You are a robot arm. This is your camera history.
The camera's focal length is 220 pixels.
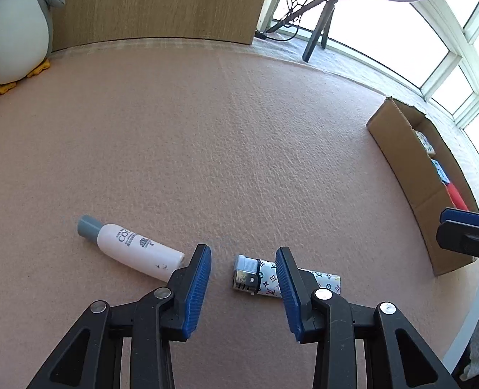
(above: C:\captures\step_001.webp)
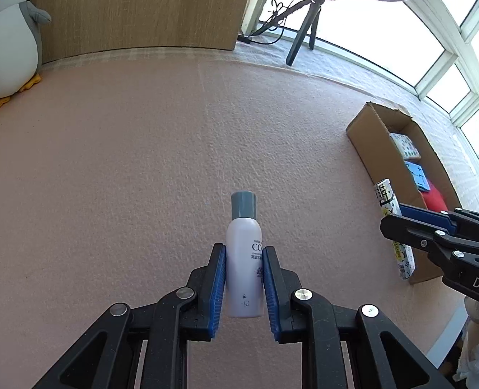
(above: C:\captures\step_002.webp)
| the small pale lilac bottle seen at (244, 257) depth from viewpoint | 107mm. |
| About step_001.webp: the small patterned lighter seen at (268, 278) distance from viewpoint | 131mm. |
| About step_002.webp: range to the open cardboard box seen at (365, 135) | 267mm. |
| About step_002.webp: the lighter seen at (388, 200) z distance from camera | 130mm. |
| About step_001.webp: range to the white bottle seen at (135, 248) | 111mm. |
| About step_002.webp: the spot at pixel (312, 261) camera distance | 188mm. |
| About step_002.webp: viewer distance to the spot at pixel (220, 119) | 242mm. |
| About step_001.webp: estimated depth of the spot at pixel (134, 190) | 148mm. |
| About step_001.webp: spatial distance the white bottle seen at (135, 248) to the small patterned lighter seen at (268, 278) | 82mm. |
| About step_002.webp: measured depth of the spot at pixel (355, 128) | 282mm. |
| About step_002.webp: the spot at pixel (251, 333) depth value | 145mm. |
